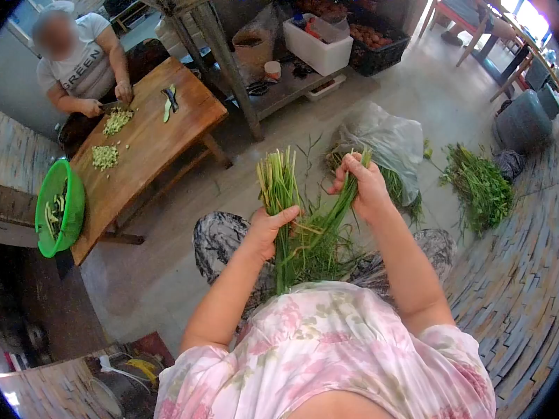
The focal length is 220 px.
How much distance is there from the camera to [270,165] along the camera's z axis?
0.34m

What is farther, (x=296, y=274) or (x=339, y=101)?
(x=339, y=101)

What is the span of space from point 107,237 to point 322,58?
1.29 meters

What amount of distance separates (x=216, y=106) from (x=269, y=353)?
64.5cm

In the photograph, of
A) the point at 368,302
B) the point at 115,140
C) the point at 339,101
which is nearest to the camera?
the point at 368,302

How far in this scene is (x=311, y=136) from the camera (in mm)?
928

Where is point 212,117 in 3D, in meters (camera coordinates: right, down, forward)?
(-0.204, -0.281, 0.590)

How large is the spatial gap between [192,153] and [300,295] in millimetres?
576

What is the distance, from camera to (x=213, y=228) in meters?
0.46

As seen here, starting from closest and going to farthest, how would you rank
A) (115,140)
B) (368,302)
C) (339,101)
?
(368,302)
(115,140)
(339,101)

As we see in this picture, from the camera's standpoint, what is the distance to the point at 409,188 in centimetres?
76.9

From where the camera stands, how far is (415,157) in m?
0.78

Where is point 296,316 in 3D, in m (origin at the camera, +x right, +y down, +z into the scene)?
(0.027, 0.163, 0.297)

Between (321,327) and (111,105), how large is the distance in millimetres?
1015

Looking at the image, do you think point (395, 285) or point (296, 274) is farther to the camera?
point (296, 274)

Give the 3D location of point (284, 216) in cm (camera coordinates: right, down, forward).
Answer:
(0.9, 1.1, 36.3)

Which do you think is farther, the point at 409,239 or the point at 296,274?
the point at 296,274

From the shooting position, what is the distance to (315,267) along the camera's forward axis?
2.692ft

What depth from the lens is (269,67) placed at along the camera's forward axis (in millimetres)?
785

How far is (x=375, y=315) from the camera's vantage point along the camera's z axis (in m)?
0.26

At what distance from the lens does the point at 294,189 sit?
37.4cm

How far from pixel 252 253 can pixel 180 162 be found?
1.668ft

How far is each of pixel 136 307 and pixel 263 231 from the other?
1.04 m
